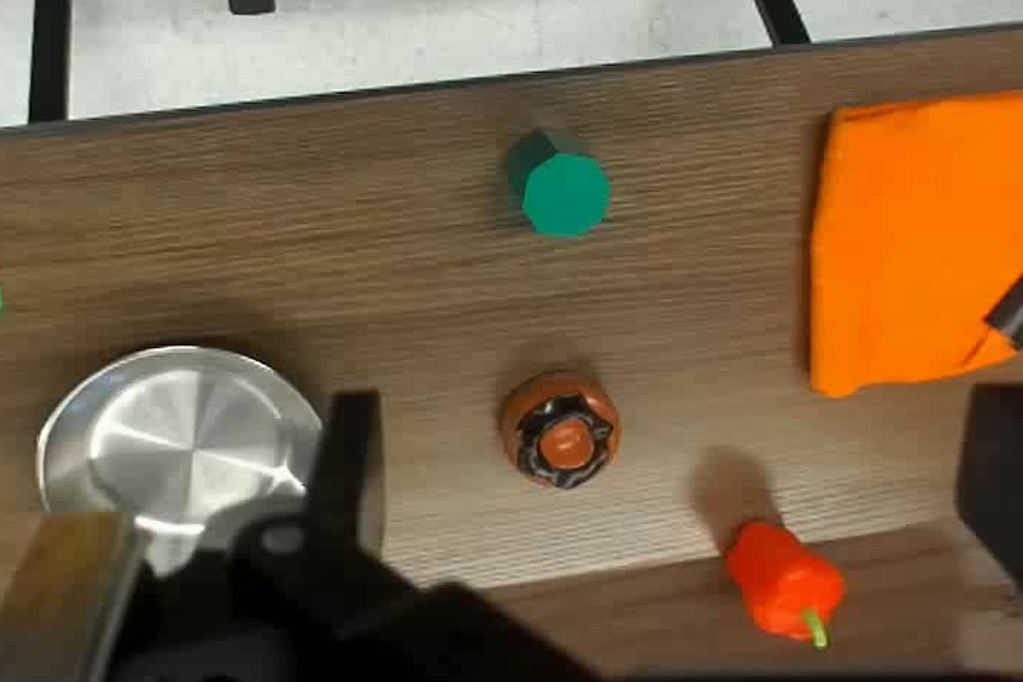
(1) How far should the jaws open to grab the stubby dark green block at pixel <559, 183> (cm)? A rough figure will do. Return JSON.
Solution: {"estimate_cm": 4}
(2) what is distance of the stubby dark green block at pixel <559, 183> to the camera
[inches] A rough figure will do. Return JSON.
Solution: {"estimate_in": 19}
